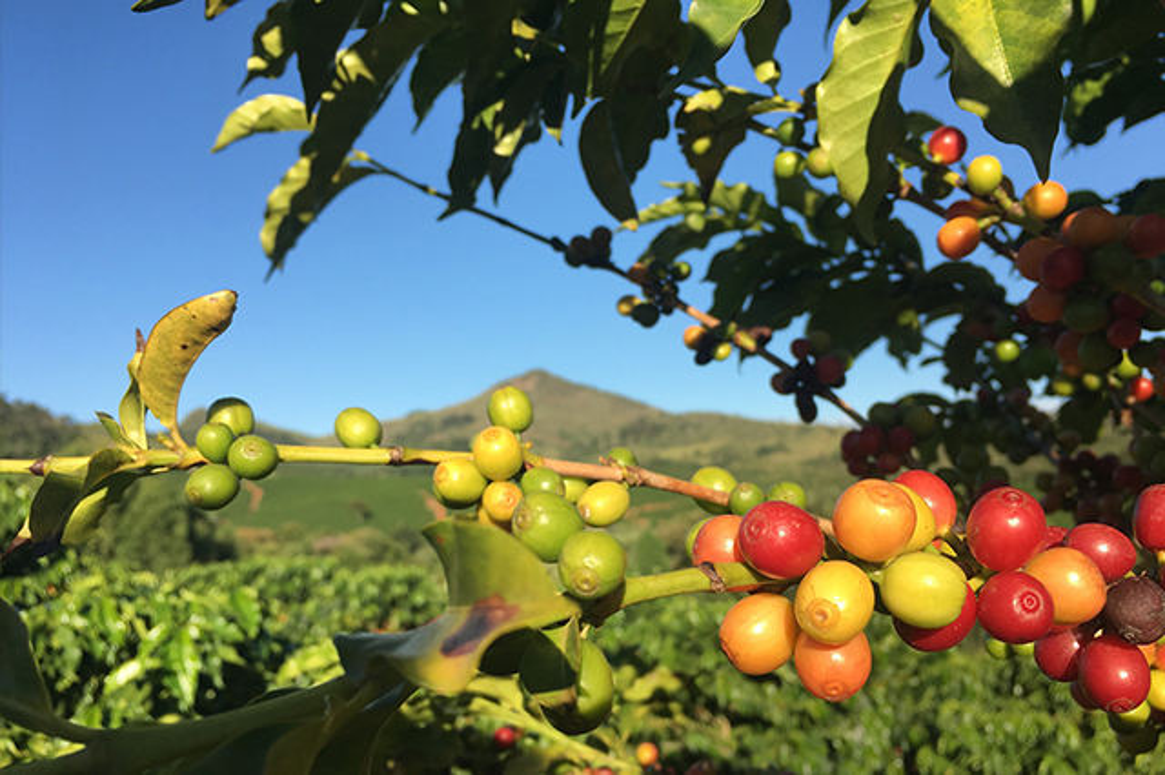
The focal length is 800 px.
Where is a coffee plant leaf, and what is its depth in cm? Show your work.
Position in the image: (181, 353)
Edge pixels: (150, 412), (210, 293)
Span in the image = √((210 - 150)² + (412 - 293)²) = 133 px
Actual span ≈ 2.8 cm
Depth = focal length · actual span / span in the image = 800 · 2.8 / 133 = 16.8 cm
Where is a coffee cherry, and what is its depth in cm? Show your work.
Position in the image: (759, 634)
Edge pixels: (739, 670), (780, 595)
Span in the image = √((780 - 739)² + (670 - 595)²) = 85 px
Actual span ≈ 1.5 cm
Depth = focal length · actual span / span in the image = 800 · 1.5 / 85 = 14.1 cm
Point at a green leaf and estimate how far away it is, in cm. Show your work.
Position in the image: (470, 613)
Edge pixels: (357, 681), (536, 557)
Span in the image = √((536 - 357)² + (681 - 557)²) = 218 px
Actual span ≈ 3.2 cm
Depth = focal length · actual span / span in the image = 800 · 3.2 / 218 = 11.7 cm
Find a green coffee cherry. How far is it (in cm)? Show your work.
Position in the image: (587, 694)
Edge pixels: (572, 734), (601, 650)
Span in the image = √((601 - 572)² + (734 - 650)²) = 89 px
Actual span ≈ 1.5 cm
Depth = focal length · actual span / span in the image = 800 · 1.5 / 89 = 13.5 cm
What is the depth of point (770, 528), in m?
0.136
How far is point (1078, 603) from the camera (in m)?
0.141
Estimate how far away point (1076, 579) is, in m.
0.140
